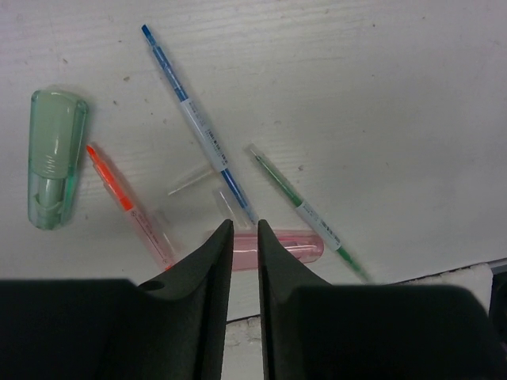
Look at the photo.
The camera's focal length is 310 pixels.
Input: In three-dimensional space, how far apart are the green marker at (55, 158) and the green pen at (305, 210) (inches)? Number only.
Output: 6
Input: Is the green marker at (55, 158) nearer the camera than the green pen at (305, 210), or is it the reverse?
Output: green marker
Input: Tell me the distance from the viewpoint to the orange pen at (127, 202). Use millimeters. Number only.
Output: 197
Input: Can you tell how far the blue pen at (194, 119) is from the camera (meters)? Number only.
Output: 0.19
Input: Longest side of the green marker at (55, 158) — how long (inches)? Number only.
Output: 3
